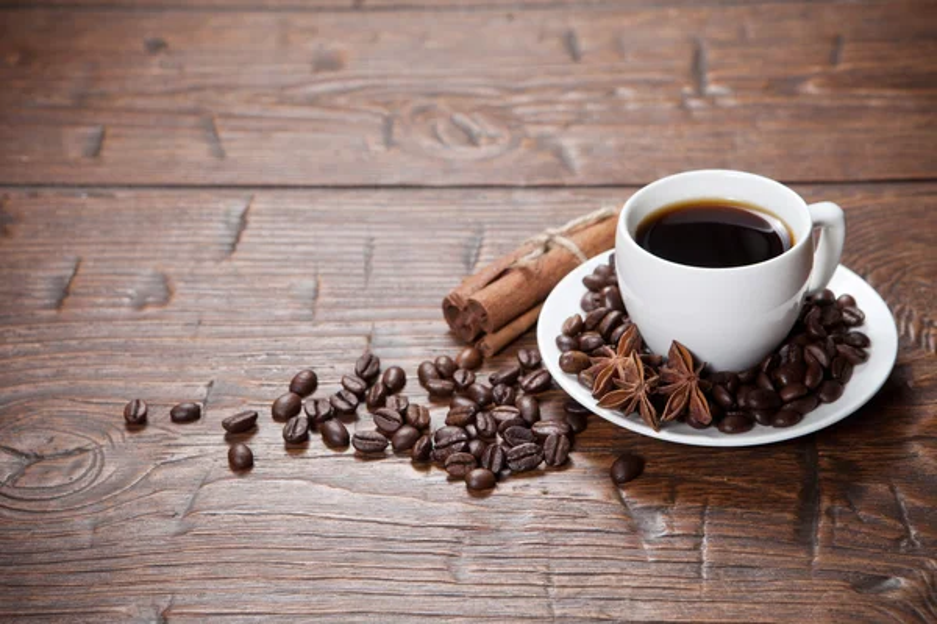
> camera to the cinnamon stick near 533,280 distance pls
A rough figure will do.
28 inches.
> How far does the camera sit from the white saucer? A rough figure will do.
25 inches.
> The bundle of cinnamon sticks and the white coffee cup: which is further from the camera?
The bundle of cinnamon sticks.
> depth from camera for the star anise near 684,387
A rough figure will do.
25 inches.
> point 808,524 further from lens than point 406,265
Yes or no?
No.
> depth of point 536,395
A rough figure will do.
27 inches.
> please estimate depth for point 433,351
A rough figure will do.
28 inches.
